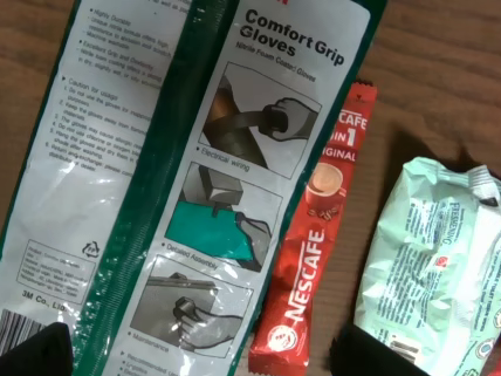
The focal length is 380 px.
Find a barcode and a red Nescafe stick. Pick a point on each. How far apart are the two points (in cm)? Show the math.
Barcode: at (9, 334), depth: about 18.8 cm
Red Nescafe stick: at (314, 236), depth: about 19.1 cm
Difference in the image plane: about 16.0 cm
Depth difference = 19.1 - 18.8 = 0.3 cm
Total distance = sqrt(difference in the image plane^2 + depth difference^2) = sqrt(16.0^2 + 0.3^2) = 16.0 cm
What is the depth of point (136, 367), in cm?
19.0
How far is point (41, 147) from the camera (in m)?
0.18
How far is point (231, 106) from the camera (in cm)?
17.4
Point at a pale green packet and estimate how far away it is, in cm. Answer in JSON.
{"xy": [437, 269], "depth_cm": 18.8}
